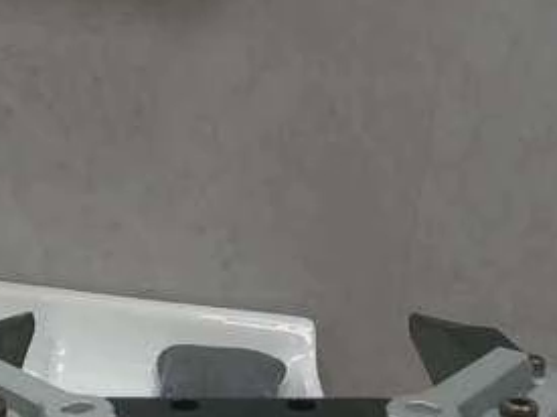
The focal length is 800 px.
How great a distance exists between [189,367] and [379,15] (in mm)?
317

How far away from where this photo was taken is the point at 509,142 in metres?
0.682

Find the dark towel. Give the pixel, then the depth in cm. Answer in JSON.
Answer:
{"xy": [225, 369], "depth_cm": 59.3}

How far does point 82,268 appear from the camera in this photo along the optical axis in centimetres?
66.3

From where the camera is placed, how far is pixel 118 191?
65.1cm

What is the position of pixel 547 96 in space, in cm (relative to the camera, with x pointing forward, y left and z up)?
(67.6, -22.2, 9.4)

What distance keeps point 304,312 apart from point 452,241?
0.140 metres

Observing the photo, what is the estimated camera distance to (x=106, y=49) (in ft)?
2.034

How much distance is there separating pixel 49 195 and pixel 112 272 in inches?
3.35

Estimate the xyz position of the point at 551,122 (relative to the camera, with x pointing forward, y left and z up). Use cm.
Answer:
(68.2, -22.6, 7.3)

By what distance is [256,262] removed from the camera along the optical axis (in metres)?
0.682

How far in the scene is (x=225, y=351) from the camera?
0.621 m

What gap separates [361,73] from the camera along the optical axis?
653 millimetres

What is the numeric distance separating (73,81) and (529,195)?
395 mm

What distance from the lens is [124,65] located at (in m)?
0.625
